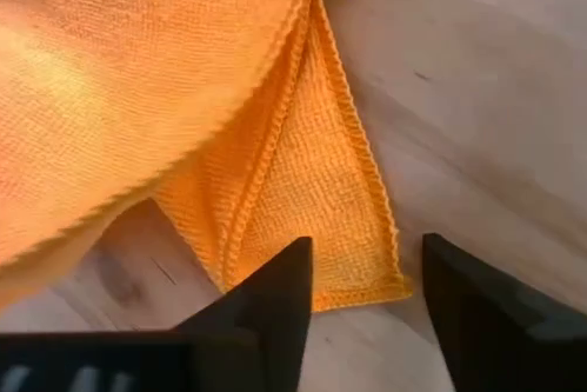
What is the Euclidean distance from the gripper fingertips to the orange towel at (148, 85)? Answer in cm. around 9.1 cm
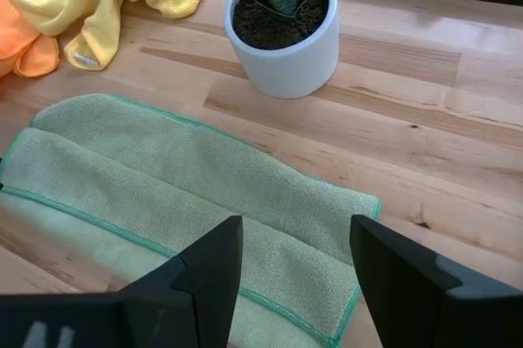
What is the Euclidean distance from the gripper fingertips to the yellow cloth at (91, 49)? Answer in cm. around 39.0 cm
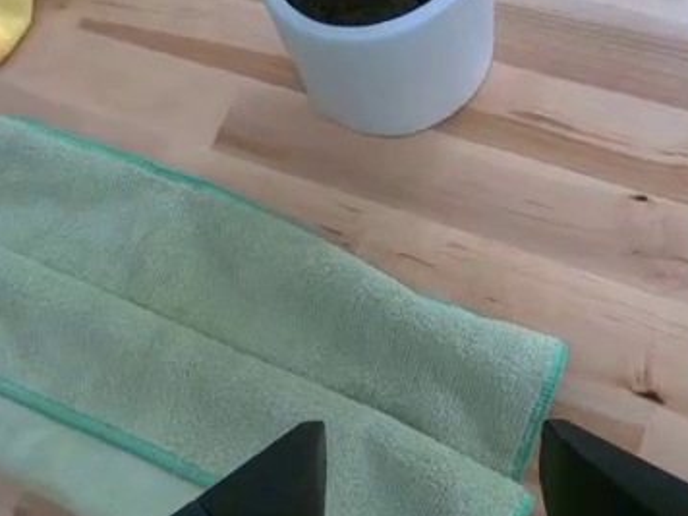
What is the Euclidean distance from the gripper fingertips to the green towel at (66, 300)? Answer in cm. around 27.9 cm
